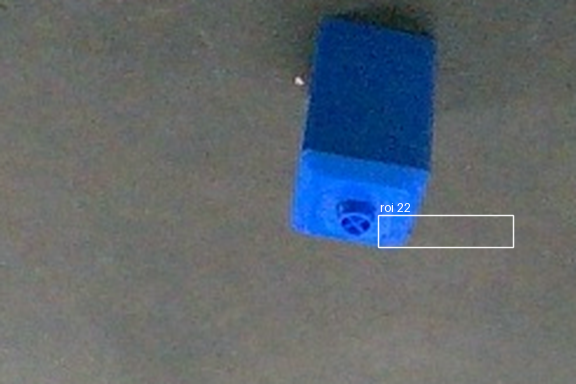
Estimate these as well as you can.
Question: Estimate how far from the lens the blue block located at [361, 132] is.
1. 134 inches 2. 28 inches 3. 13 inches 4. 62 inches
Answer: 3

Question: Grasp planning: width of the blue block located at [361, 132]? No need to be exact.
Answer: 2 inches.

